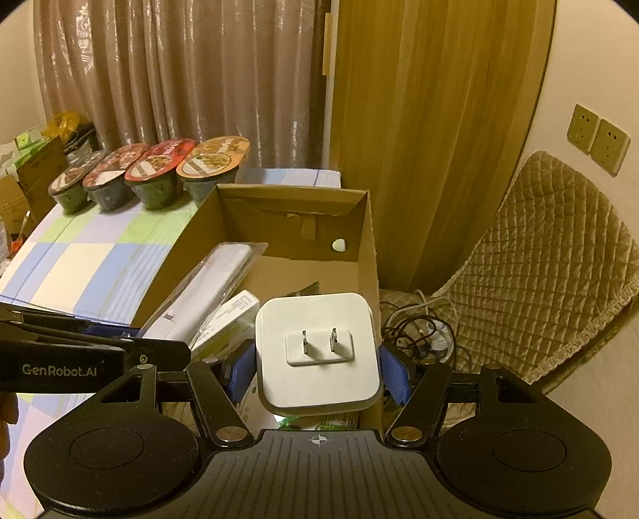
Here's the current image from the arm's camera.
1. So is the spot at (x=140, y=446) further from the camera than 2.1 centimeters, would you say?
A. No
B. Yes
B.
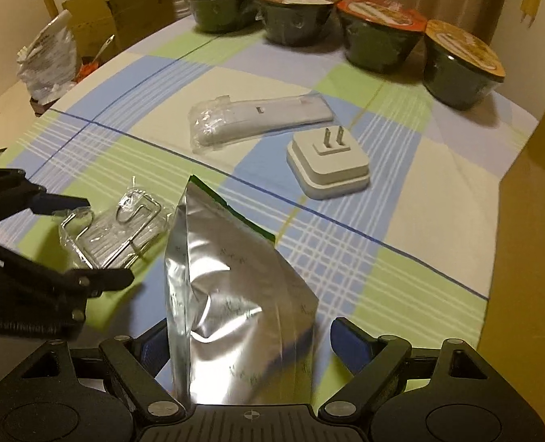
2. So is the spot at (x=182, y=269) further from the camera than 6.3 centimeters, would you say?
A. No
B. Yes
B.
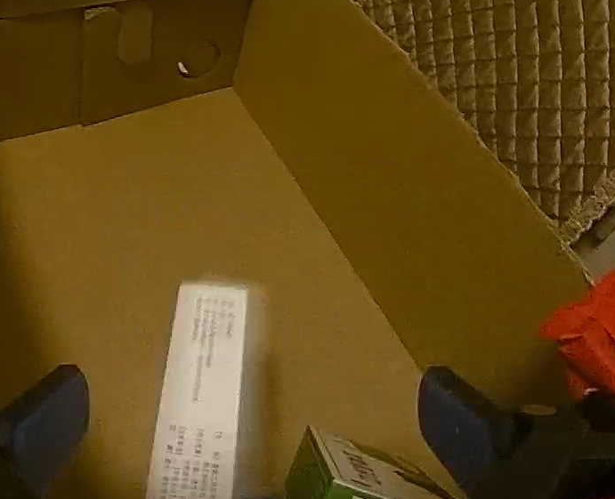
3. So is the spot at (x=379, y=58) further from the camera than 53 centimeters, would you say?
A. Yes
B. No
B.
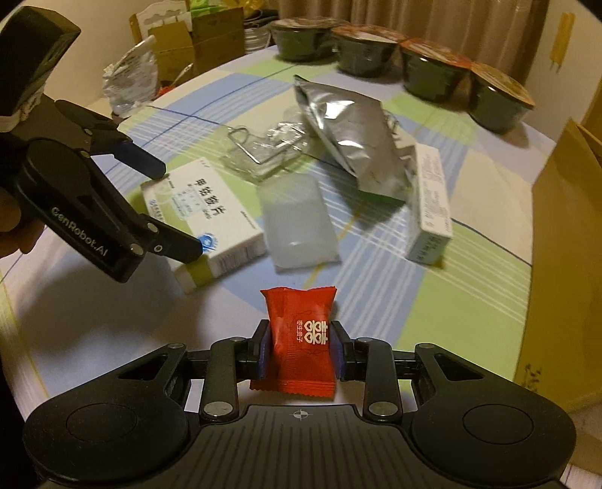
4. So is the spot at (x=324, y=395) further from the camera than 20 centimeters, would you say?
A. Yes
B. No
B.
